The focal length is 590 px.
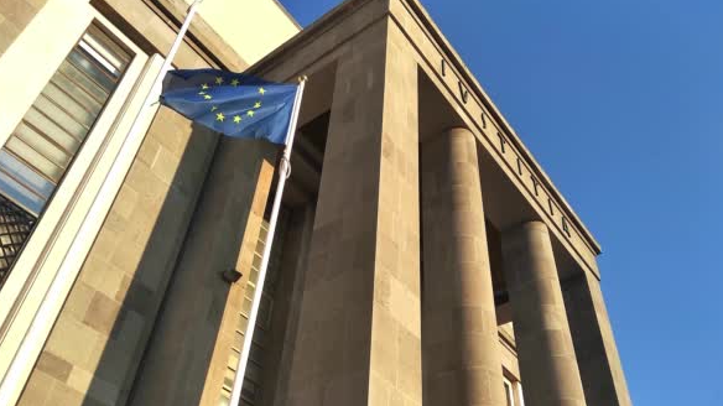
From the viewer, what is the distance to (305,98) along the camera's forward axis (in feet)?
59.8

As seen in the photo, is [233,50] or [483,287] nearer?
[483,287]

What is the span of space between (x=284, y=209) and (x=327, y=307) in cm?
1130

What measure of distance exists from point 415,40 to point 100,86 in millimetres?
8765

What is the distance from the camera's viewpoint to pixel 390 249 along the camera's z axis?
1095 centimetres

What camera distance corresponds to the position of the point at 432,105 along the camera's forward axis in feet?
59.9

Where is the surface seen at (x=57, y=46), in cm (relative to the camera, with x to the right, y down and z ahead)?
(-744, -383, 1438)

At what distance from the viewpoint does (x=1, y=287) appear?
11235mm

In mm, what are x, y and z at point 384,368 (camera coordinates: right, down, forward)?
(360, 2598, 9207)

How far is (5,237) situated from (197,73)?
16.7ft

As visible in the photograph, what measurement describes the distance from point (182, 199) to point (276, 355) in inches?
212

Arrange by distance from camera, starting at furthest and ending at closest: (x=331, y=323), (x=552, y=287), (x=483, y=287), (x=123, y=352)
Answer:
(x=552, y=287)
(x=483, y=287)
(x=123, y=352)
(x=331, y=323)

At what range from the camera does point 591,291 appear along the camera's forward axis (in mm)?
22998

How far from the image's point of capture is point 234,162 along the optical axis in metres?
16.4

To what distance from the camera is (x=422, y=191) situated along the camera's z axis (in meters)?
18.2

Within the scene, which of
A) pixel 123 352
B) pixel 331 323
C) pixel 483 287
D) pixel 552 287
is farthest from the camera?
pixel 552 287

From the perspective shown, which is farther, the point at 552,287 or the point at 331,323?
the point at 552,287

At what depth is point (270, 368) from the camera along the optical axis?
16.9 m

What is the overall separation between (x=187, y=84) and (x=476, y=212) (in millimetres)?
8706

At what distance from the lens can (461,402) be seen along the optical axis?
505 inches

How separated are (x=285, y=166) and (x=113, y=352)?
5.79 meters

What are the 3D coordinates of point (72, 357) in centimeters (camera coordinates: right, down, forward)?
(-550, 293, 1116)

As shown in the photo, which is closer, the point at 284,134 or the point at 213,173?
the point at 284,134
